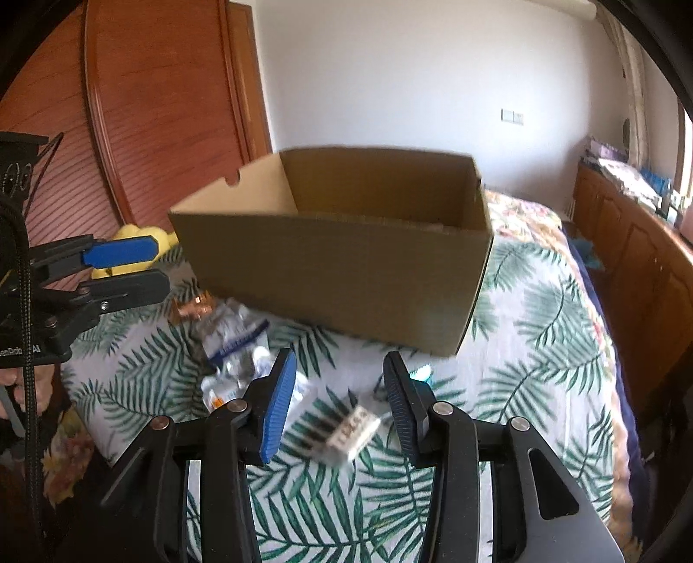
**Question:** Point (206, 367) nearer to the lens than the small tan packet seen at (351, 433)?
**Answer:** No.

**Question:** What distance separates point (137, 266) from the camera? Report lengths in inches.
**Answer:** 22.9 in.

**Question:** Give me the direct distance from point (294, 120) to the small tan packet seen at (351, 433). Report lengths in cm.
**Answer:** 234.0 cm.

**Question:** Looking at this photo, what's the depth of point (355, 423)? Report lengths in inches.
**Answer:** 6.6 in.

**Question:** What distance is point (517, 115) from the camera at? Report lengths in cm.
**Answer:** 124.5 cm.

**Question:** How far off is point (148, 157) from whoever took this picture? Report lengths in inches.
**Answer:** 27.1 in.

